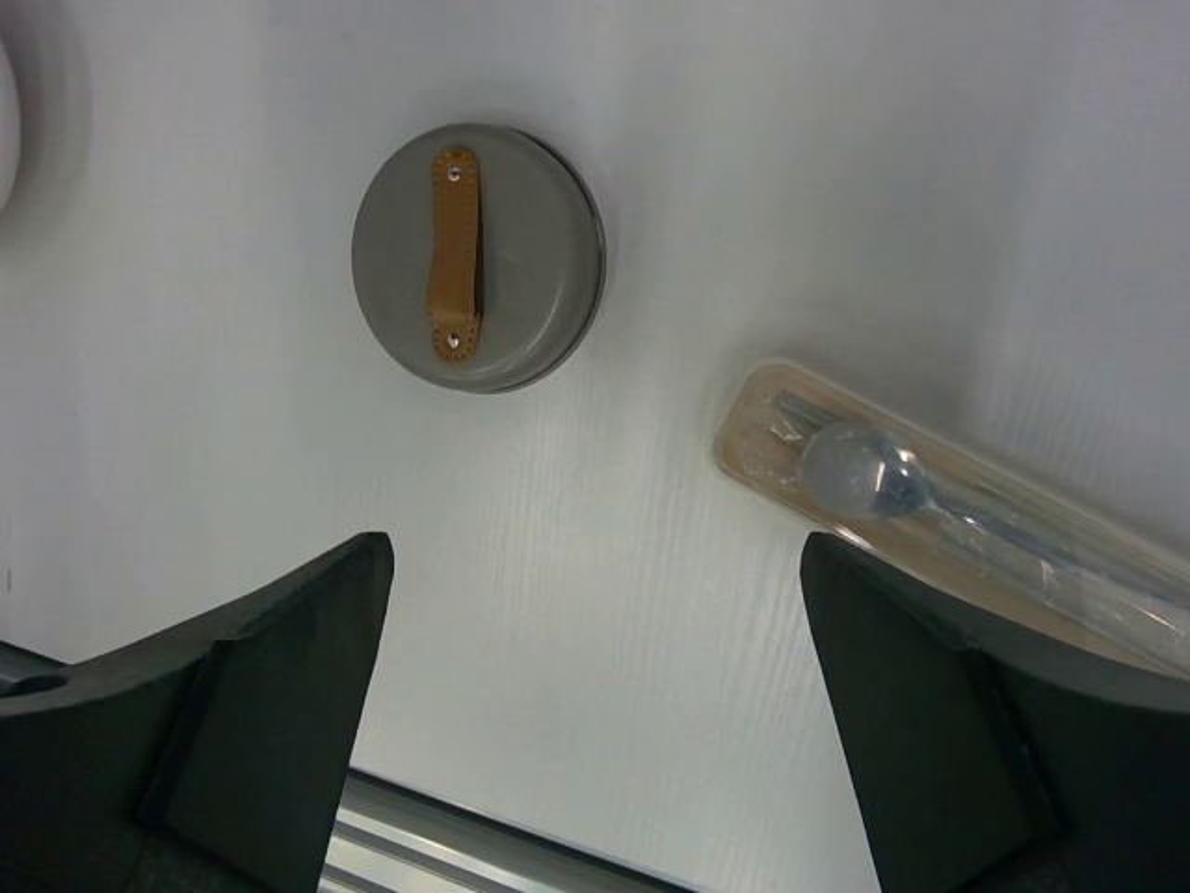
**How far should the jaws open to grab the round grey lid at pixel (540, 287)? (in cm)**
11 centimetres

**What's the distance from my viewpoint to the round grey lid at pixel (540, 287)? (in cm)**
28 centimetres

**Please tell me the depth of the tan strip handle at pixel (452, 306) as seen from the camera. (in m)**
0.28 metres

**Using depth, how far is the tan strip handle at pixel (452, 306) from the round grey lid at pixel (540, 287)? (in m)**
0.03 metres

